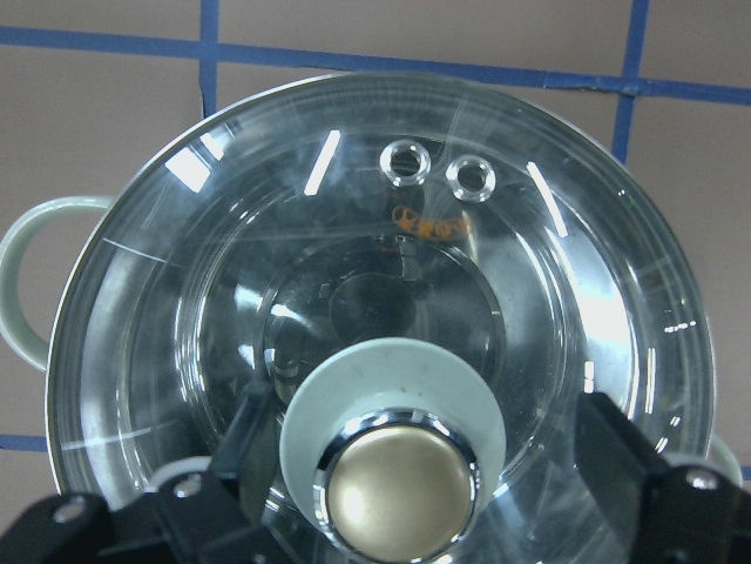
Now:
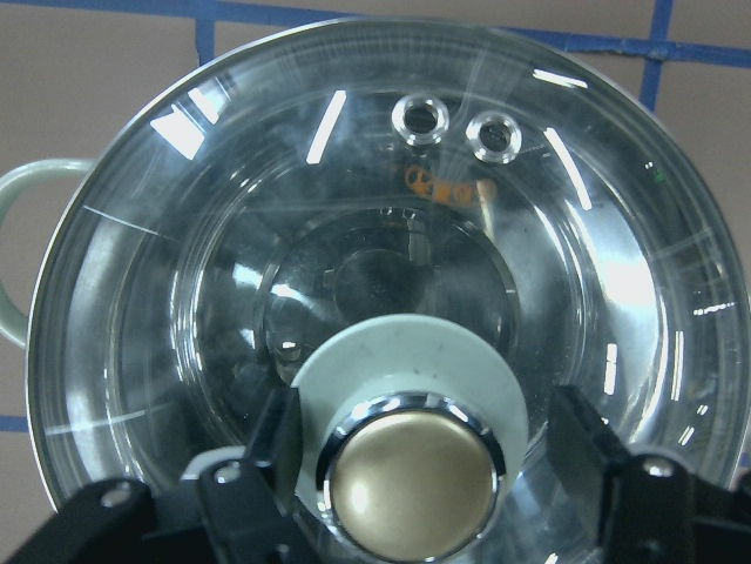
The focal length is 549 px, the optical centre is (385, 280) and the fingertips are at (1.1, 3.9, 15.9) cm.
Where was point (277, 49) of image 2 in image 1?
[280, 99]
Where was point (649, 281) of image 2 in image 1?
[620, 303]
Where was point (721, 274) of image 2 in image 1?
[681, 297]
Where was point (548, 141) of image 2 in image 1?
[524, 176]
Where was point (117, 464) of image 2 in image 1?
[127, 479]
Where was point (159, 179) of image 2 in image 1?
[170, 215]
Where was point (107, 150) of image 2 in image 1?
[125, 189]
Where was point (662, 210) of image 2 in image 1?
[627, 240]
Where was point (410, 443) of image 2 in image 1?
[397, 455]
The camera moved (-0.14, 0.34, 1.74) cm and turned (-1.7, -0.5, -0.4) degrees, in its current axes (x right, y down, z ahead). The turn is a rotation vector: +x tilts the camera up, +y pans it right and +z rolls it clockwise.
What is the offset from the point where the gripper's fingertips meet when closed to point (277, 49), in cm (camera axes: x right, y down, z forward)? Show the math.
In image 1: (280, 99)
Lens distortion: small
Without the rotation = (280, 99) rotated by (1.7, 0.5, 0.4) degrees = (285, 80)
Parallax in y = 80 − 49 = 31 px
Pixels from centre = 80 − 280 = -200 px
Depth = (focal length × move down − pixels from centre × move ahead) ÷ parallax = (549 × 0.34 − (-200) × 1.74) ÷ 31 = (186.66 − (-348)) ÷ 31 = 534.66 ÷ 31 = 17.2 cm
Right of the camera = (x − centre x) × depth ÷ focal length = (277 − 385) × 17.2 ÷ 549 = -3.4 cm
Down from the camera = (y − centre y) × depth ÷ focal length = (49 − 280) × 17.2 ÷ 549 = -7.2 cm
Offset = (right, down, depth) − fingertips = (-3.4, -7.2, 17.2) − (1.1, 3.9, 15.9) = (-4.5, -11.1, 1.3) cm
Would closing now pinch that exact spot? no
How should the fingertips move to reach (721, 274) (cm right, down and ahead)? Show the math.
In image 1: (681, 297)
Lens distortion: small
Without the rotation = (681, 297) rotated by (1.7, 0.5, 0.4) degrees = (687, 283)
Parallax in x = 687 − 721 = -34 px
Pixels from centre = 687 − 385 = 302 px
Depth = (focal length × move right − pixels from centre × move ahead) ÷ parallax = (549 × (-0.14) − 302 × 1.74) ÷ (-34) = (-76.86 − 525.48) ÷ (-34) = -602.34 ÷ (-34) = 17.7 cm
Right of the camera = (x − centre x) × depth ÷ focal length = (721 − 385) × 17.7 ÷ 549 = 10.8 cm
Down from the camera = (y − centre y) × depth ÷ focal length = (274 − 280) × 17.7 ÷ 549 = -0.2 cm
Offset = (right, down, depth) − fingertips = (10.8, -0.2, 17.7) − (1.1, 3.9, 15.9) = (9.7, -4.1, 1.8) cm
Would closing now pinch that exact spot? no
